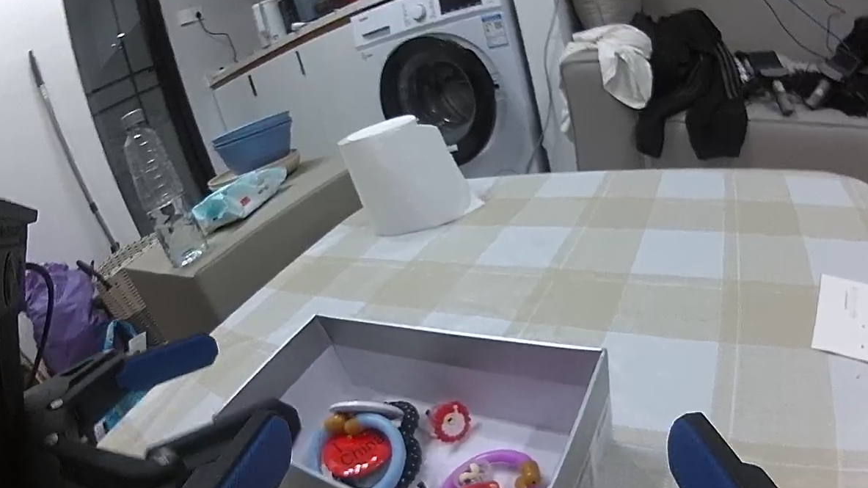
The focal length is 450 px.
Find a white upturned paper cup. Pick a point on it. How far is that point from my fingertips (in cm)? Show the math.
Where the fingertips would meet: pixel (486, 408), depth: about 12.9 cm
White upturned paper cup: pixel (407, 175), depth: about 48.6 cm
Forward = object depth - fingertip depth = 48.6 - 12.9 = 35.7 cm
Right of the fingertips: about -8.4 cm
Down from the fingertips: about -15.7 cm
Straight-line distance = sqrt(forward^2 + right^2 + down^2) = sqrt(35.7^2 + (-8.4)^2 + (-15.7)^2) = 39.9 cm
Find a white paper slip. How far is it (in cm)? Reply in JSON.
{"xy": [847, 318], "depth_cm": 23.0}
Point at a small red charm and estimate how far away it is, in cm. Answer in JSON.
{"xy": [449, 422], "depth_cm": 23.7}
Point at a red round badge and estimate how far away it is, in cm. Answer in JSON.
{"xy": [356, 453], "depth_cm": 21.6}
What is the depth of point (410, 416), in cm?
24.4
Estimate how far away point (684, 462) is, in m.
0.097
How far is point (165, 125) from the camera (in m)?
1.808
